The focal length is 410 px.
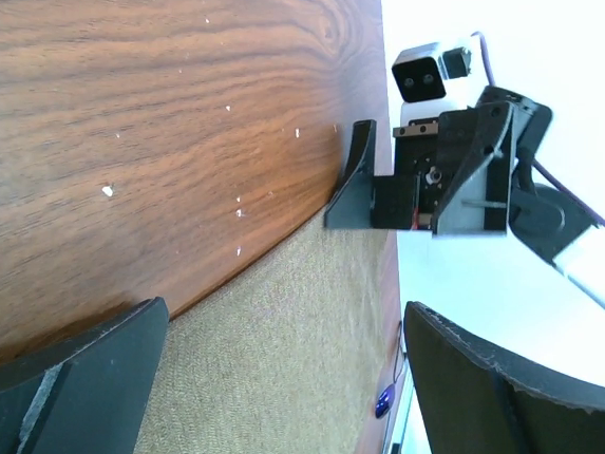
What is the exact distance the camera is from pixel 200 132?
18.3cm

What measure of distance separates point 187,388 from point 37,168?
0.343 ft

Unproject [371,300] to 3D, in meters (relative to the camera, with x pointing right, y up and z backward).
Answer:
(0.080, -0.085, -0.476)

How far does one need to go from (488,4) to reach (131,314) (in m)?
0.619

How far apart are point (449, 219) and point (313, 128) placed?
119 mm

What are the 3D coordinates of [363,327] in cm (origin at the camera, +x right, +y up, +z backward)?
(6.6, -11.0, -44.4)

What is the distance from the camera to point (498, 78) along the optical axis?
0.577 m

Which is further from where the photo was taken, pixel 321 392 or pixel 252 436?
pixel 321 392

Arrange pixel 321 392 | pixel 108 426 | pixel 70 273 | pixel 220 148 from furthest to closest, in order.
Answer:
pixel 321 392, pixel 220 148, pixel 70 273, pixel 108 426

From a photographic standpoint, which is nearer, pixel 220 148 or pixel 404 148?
pixel 220 148

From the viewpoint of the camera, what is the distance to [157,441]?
154mm

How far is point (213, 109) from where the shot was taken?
193 millimetres

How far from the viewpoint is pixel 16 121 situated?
110mm

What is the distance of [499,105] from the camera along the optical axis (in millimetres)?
300

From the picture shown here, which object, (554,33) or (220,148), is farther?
(554,33)

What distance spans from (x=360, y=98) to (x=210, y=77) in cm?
28.2

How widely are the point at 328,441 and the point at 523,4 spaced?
0.580 m

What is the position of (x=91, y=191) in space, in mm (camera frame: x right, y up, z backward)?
(-67, 11, -131)

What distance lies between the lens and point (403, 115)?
0.375 meters

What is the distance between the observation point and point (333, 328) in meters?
0.349

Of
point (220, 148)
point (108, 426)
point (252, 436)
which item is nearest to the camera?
point (108, 426)

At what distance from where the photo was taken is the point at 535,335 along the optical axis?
671 millimetres

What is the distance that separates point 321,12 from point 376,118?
197 millimetres
